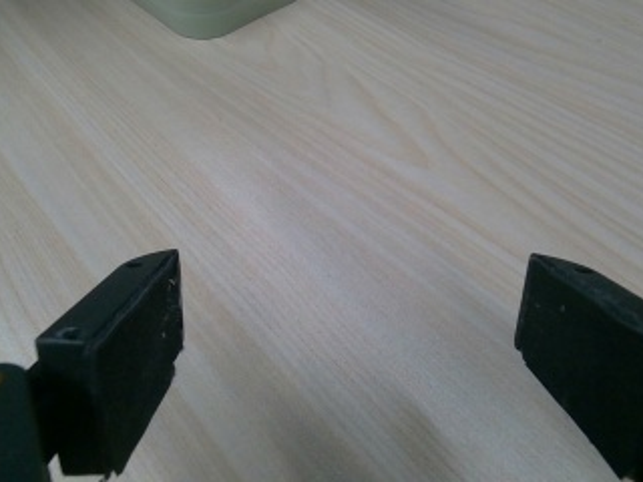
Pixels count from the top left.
[INFO] estimated depth of the spot at [535, 338] (cm): 9
[INFO] the spot at [93, 223] distance from the spot at [623, 384] (cm): 17
[INFO] the spot at [384, 390] depth estimate (cm): 14
[INFO] camera-to-spot at [256, 199] distance (cm): 17
[INFO] real distance the spot at [256, 199] to the spot at [258, 350] (cm): 6
[INFO] which nearer the spot at [258, 350] or the spot at [623, 384]: spot at [623, 384]
[INFO] camera range to the spot at [354, 213] (cm): 17
[INFO] the spot at [93, 223] depth (cm): 16
